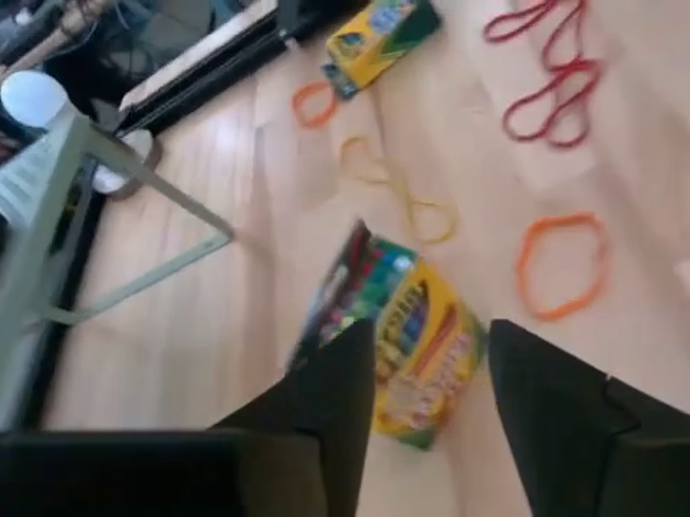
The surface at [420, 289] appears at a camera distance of 19.2 cm.
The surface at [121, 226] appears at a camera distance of 57.2 cm.
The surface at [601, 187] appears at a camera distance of 25.8 cm.
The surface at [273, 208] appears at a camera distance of 42.5 cm.
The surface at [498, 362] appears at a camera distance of 9.3 cm.
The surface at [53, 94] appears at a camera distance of 53.3 cm.
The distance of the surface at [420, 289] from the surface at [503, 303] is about 9.0 cm.
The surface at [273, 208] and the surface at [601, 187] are 27.0 cm apart.
